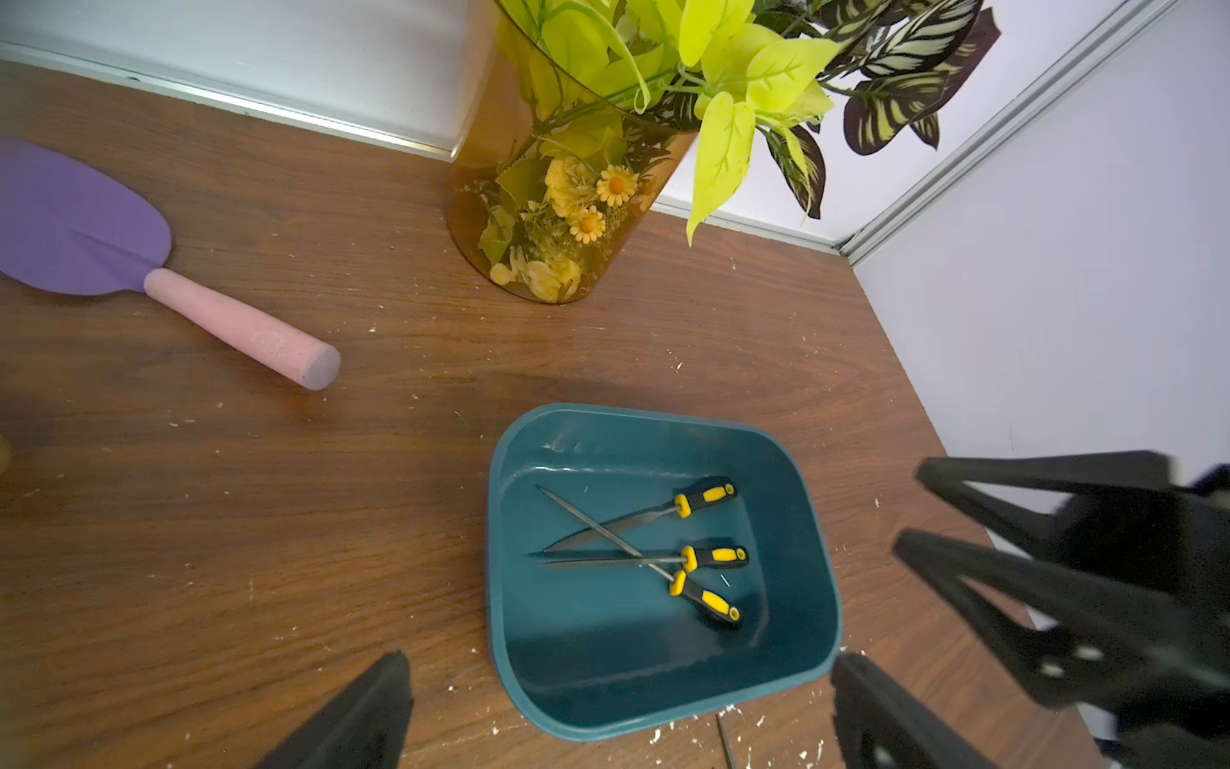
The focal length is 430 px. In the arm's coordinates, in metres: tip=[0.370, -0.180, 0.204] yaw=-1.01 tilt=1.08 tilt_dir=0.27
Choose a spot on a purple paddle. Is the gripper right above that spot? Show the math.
Purple paddle: at (113, 236)
Spot straight below the gripper: (455, 681)
Error right in the image ~ -0.223 m
Error up in the image ~ 0.201 m
Image right, in the arm's axes = (cos(yaw), sin(yaw)) = (cos(-1.01), sin(-1.01)) = (0.532, -0.847)
Image up, in the arm's axes = (-sin(yaw), cos(yaw)) = (0.847, 0.532)
Move = error right * image right + error up * image up = -0.223 * (0.532, -0.847) + 0.201 * (0.847, 0.532) = (0.052, 0.296) m
New position = tip + move = (0.370, -0.180) + (0.052, 0.296) = (0.422, 0.116) m
Length of the move = sqrt(0.052**2 + 0.296**2) = 0.301 m
Lined up (within 0.02 m)? 0.301 >= 0.02, so no
